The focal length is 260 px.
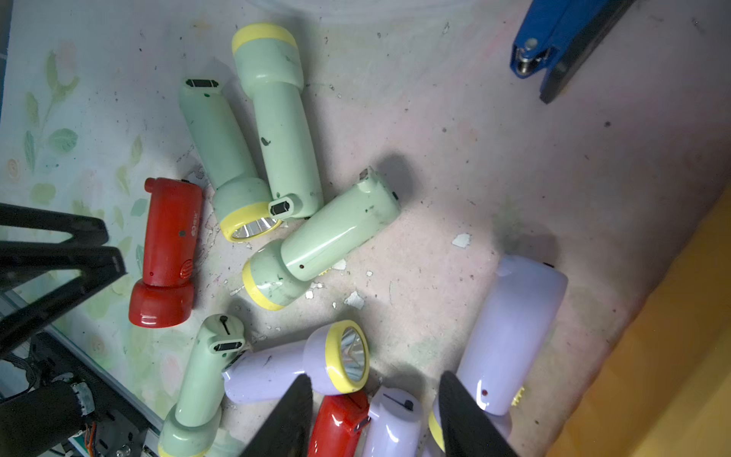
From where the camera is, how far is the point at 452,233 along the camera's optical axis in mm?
186

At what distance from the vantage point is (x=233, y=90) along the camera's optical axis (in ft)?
0.751

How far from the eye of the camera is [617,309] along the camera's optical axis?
0.161 m

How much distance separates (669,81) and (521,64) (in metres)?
0.081

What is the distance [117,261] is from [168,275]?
13.3 centimetres

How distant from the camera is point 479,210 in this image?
0.589 ft

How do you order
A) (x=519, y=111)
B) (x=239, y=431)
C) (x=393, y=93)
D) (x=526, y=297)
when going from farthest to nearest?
1. (x=239, y=431)
2. (x=393, y=93)
3. (x=519, y=111)
4. (x=526, y=297)

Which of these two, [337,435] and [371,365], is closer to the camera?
[337,435]

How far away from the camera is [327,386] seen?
17.5cm

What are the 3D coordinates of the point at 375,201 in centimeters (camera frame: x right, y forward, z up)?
(0.5, 16.4, 2.1)

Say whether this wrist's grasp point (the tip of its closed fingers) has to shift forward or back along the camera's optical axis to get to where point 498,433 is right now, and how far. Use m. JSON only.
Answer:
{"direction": "back", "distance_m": 0.029}

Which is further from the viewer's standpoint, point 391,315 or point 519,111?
point 391,315

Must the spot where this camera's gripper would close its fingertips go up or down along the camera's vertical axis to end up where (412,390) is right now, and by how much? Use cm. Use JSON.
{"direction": "down", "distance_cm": 6.2}

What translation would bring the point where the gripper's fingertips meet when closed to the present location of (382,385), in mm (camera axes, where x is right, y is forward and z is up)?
(10, 114, -62)

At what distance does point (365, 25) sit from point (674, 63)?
19.0 cm

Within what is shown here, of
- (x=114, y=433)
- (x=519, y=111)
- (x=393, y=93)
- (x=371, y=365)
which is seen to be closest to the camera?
(x=519, y=111)

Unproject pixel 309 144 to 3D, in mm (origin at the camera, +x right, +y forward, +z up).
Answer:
(-44, 189, 63)

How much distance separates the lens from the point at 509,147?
17.2 cm

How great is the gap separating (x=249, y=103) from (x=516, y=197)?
22.7cm

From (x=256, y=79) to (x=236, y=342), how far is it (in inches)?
7.65

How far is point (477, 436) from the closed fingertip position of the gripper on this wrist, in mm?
41

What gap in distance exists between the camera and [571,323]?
6.63 inches

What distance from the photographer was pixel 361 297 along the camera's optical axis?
0.686 feet

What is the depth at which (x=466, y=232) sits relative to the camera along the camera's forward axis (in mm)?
183

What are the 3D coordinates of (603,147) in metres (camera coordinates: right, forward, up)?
(0.144, 0.157, 0.051)

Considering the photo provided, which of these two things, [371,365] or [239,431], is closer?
[371,365]

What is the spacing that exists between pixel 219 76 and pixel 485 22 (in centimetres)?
22.2
